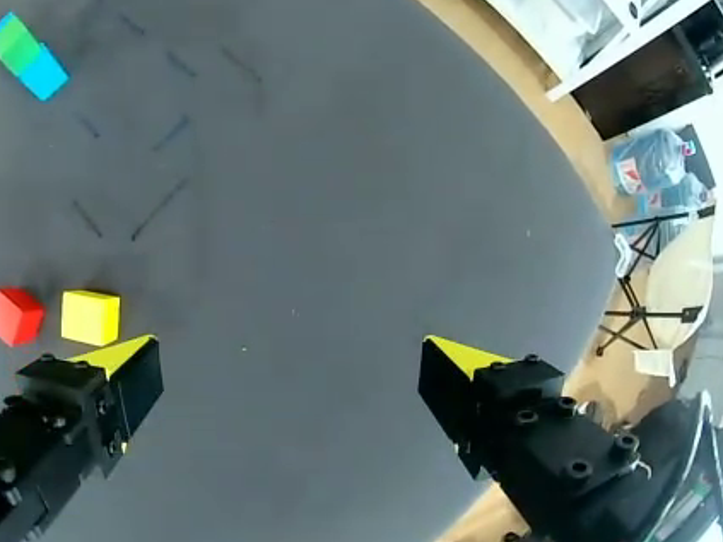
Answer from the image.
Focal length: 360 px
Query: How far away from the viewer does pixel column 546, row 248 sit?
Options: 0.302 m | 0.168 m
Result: 0.302 m
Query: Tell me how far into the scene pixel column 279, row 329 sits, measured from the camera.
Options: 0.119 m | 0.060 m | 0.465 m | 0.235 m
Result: 0.235 m
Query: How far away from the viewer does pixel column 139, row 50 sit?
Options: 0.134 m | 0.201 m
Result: 0.201 m
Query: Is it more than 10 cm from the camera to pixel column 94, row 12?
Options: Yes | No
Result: Yes
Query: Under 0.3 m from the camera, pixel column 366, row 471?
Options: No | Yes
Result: Yes
